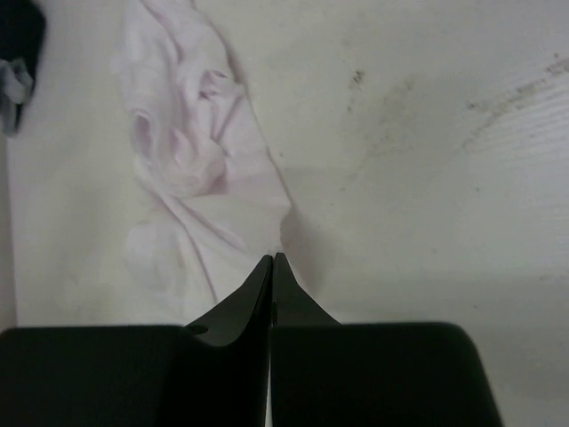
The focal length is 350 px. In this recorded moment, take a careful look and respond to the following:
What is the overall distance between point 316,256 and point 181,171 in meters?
0.128

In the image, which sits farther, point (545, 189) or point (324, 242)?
point (324, 242)

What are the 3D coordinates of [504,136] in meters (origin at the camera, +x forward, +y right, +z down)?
(0.161, 0.102, -0.037)

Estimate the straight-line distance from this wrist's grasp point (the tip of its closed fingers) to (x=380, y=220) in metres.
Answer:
0.080

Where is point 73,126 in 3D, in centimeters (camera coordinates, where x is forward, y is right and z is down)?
(46.6, -28.6, -12.1)

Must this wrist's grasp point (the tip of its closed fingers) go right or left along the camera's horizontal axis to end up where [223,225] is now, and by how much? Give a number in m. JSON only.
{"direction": "left", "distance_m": 0.042}

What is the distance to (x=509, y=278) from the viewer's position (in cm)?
16.1

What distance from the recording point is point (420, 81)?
0.605 feet

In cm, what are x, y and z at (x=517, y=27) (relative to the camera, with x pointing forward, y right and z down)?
(15.8, 10.6, -8.6)

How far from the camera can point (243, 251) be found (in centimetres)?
25.9

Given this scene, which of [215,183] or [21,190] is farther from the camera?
[21,190]

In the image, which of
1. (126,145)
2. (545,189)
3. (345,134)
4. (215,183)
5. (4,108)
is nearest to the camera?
(545,189)

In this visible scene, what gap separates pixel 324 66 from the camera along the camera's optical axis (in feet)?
0.727

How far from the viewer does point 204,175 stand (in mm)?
266

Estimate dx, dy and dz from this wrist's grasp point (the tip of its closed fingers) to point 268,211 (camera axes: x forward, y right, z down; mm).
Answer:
(99, -8, -23)

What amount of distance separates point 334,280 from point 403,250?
0.048 m

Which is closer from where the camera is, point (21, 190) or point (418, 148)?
point (418, 148)

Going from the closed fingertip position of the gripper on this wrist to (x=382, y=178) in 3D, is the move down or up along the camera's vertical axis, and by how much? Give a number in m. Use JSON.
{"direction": "up", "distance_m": 0.041}

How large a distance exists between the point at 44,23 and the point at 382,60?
570mm

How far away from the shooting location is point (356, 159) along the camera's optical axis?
20.9 centimetres

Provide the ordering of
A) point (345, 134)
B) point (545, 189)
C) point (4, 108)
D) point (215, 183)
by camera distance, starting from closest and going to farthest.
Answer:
point (545, 189)
point (345, 134)
point (215, 183)
point (4, 108)

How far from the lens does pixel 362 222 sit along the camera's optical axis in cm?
20.7

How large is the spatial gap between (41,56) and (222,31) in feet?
1.414

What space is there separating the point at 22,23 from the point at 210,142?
1.533 feet

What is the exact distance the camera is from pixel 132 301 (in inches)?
14.66

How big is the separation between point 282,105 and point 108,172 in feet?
0.851

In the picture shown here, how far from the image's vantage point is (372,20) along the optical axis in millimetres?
201
